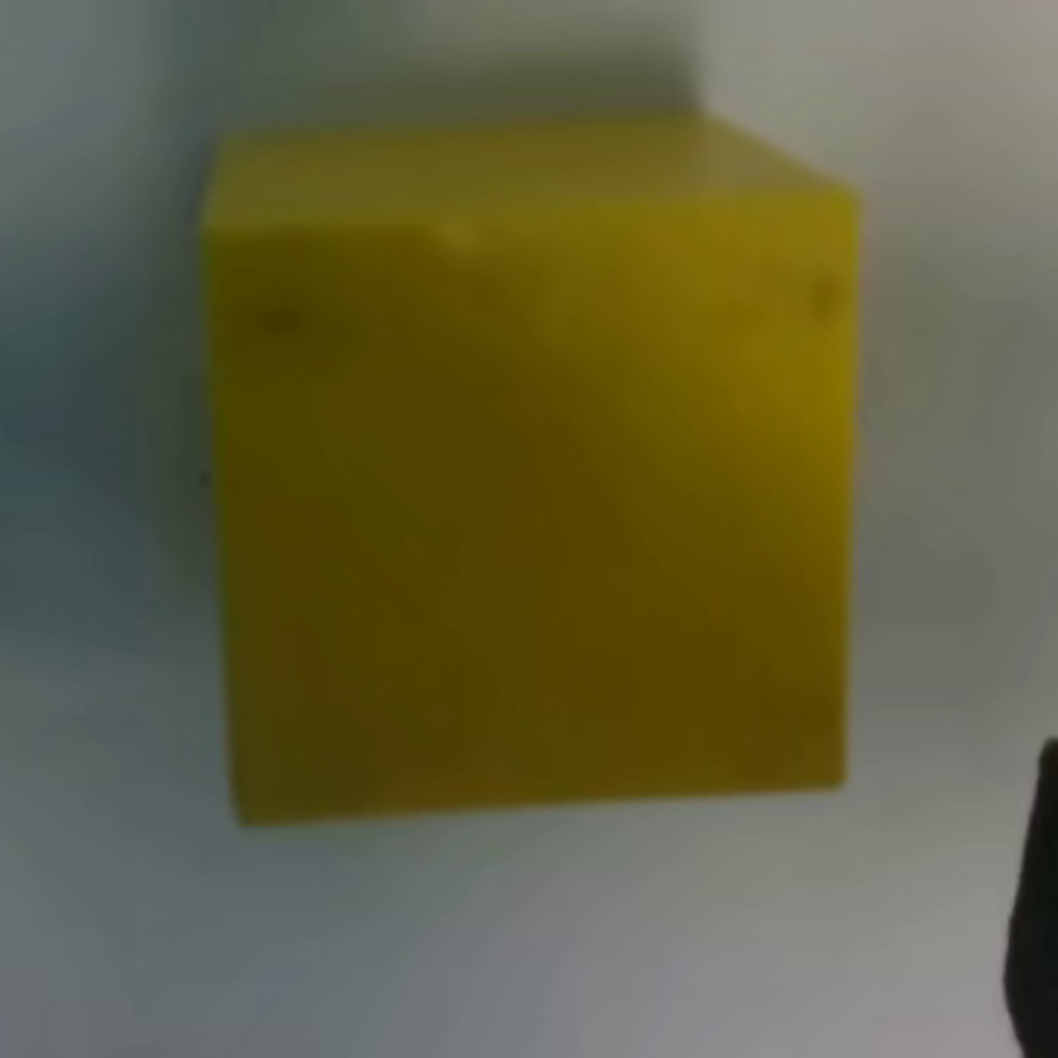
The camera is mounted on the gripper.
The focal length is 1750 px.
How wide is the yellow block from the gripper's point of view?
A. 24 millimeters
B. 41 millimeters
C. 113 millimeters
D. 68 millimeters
B
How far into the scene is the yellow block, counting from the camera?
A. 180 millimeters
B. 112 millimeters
B
